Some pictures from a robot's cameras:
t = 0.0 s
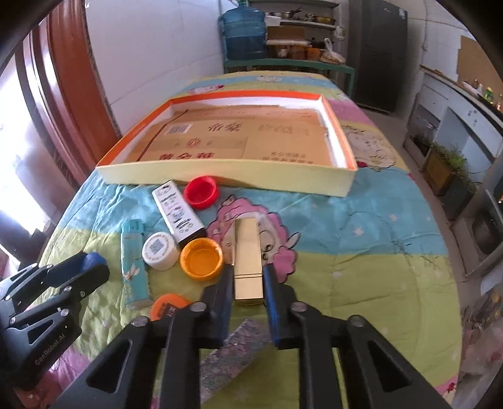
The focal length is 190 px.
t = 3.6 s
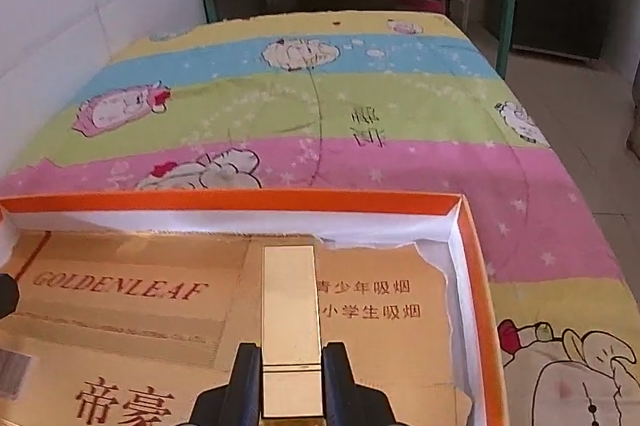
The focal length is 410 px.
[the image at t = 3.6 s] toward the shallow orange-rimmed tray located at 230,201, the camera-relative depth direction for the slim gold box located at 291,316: farther
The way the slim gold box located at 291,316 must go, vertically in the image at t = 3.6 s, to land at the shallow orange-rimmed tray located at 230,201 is up.
